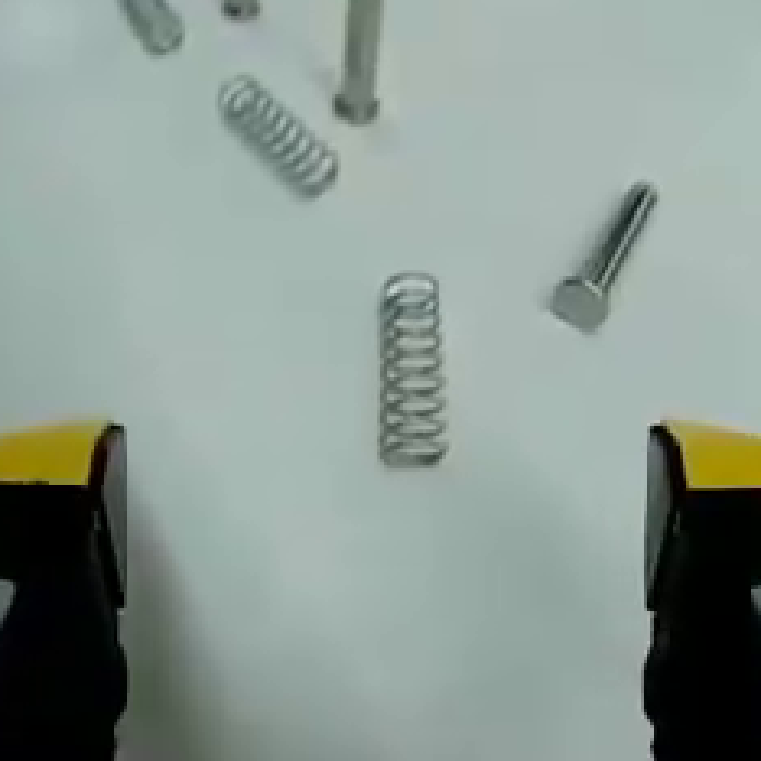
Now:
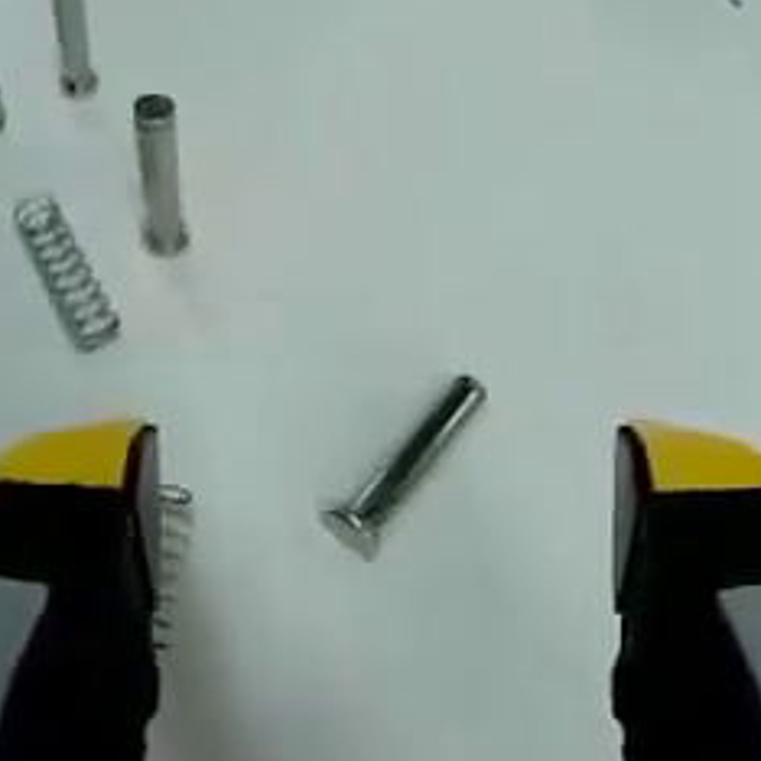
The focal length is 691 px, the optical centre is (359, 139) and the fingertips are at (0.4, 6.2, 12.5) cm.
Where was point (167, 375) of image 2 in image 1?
[384, 209]
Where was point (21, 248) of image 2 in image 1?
[225, 130]
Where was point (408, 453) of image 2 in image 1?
[608, 244]
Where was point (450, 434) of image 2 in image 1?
[636, 229]
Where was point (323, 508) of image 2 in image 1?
[558, 285]
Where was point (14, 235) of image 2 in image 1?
[218, 119]
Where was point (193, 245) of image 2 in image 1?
[379, 114]
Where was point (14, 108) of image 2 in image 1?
[191, 26]
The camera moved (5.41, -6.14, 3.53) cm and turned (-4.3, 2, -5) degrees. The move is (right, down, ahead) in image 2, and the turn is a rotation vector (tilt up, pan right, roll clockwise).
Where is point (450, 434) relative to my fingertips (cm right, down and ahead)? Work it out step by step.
Match in image 1: (636, 229)
Lens distortion: large, but it has little effect on this depth
Without the rotation = (636, 229) rotated by (4.3, -2, 5) degrees = (600, 198)
Parallax in y = 198 - 434 = -236 px
Pixels from centre = 198 - 139 = 59 px
Depth = (focal length * move down - pixels from centre * move ahead) / parallax = (691 * (-6.14) - 59 * 3.53) / (-236) = (-4242.74 - 208.27) / (-236) = -4451.01 / (-236) = 18.9 cm
Right of the camera ≈ 2.7 cm
Down from the camera ≈ 8.7 cm
From the fingertips = (right, down, depth) - fingertips = (2.7, 8.7, 18.9) - (0.4, 6.2, 12.5) = (2.3, 2.5, 6.4) cm
Between the fingers? no
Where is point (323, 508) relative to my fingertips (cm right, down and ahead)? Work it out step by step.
Match in image 1: (558, 285)
Lens distortion: too large to triangulate
Depth by eye ≈ 16.1 cm
Right of the camera ≈ -0.9 cm
Down from the camera ≈ 9.6 cm
From the fingertips = (right, down, depth) - fingertips = (-0.9, 9.6, 16.1) - (0.4, 6.2, 12.5) = (-1.3, 3.4, 3.6) cm
Between the fingers? no
